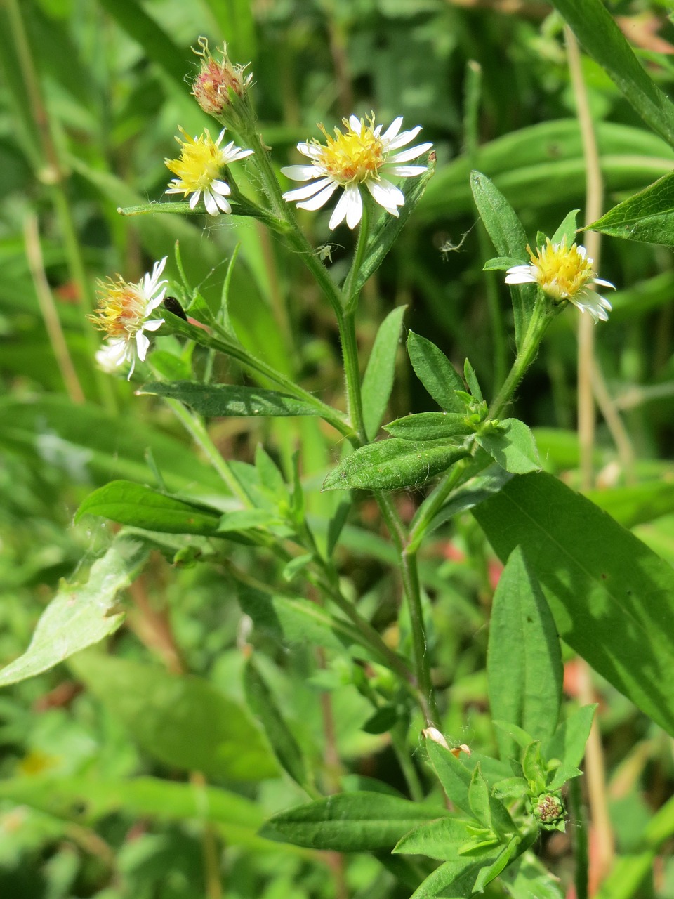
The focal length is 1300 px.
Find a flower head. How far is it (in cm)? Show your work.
Position in the image: (355, 167)
Opposite edges: (283, 196), (430, 144)
Size in the image = √((430 - 283)² + (196 - 144)²) = 156 px
True size ≈ 1.7 cm
Distance = focal length · true size / size in the image = 1300 · 1.7 / 156 = 14.2 cm
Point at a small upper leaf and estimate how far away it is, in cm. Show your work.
Position in the image: (349, 822)
Opposite edges: (262, 829), (445, 812)
Size in the image = √((445 - 262)² + (829 - 812)²) = 184 px
True size ≈ 2.1 cm
Distance = focal length · true size / size in the image = 1300 · 2.1 / 184 = 14.8 cm
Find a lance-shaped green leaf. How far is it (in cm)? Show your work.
Position in the image: (523, 657)
Opposite edges: (517, 548), (517, 753)
Size in the image = 753 - 548 = 205 px
True size ≈ 2.4 cm
Distance = focal length · true size / size in the image = 1300 · 2.4 / 205 = 15.2 cm
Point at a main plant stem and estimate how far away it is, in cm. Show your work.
Position in the image: (353, 397)
Opposite edges: (254, 135), (434, 720)
Size in the image = √((434 - 254)² + (720 - 135)²) = 612 px
True size ≈ 6.8 cm
Distance = focal length · true size / size in the image = 1300 · 6.8 / 612 = 14.4 cm
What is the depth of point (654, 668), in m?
0.15
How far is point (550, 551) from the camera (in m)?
0.15
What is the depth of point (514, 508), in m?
0.15
